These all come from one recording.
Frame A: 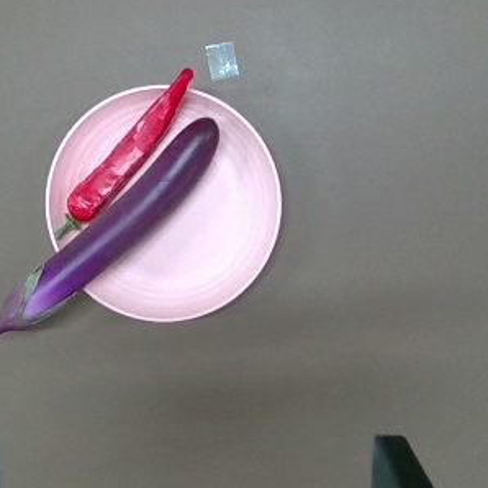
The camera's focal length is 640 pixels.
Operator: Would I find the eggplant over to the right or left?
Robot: Left.
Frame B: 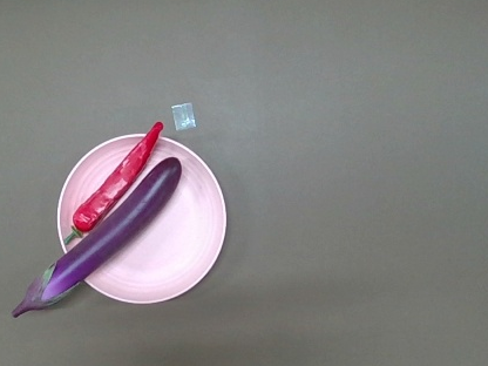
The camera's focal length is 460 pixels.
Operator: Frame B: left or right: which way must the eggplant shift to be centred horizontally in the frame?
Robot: Right.
